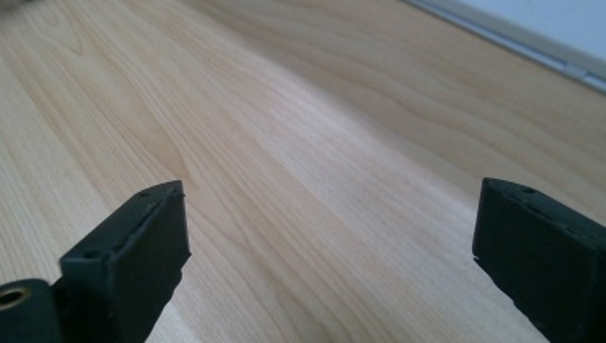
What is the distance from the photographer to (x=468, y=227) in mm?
150

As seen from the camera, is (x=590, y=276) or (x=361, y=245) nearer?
(x=590, y=276)

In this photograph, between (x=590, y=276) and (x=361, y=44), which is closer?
(x=590, y=276)

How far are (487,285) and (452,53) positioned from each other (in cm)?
13.1

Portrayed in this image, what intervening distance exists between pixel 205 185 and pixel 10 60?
193mm

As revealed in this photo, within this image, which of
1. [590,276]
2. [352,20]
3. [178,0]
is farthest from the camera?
[178,0]

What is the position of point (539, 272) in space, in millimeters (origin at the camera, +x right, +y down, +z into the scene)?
(50, 22, 74)

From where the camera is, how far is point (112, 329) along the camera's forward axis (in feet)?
0.197

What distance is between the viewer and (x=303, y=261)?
150 millimetres

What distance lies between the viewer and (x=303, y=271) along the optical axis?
148 millimetres

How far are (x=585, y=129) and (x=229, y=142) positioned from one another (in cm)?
17.5

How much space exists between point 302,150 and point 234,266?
2.57 inches

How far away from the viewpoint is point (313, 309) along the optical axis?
140mm

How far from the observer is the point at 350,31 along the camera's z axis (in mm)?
221

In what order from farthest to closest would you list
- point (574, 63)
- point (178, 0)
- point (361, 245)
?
point (178, 0), point (574, 63), point (361, 245)

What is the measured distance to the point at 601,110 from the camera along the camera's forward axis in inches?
6.80

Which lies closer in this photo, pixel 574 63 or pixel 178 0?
pixel 574 63

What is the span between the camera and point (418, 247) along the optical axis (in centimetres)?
14.8

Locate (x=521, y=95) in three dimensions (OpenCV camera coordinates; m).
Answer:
(0.113, -0.039, 0.182)

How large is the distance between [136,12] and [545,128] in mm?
274

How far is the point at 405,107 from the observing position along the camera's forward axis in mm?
186

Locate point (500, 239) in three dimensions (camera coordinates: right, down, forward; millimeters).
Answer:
(48, 16, 85)

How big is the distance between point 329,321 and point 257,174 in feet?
0.248
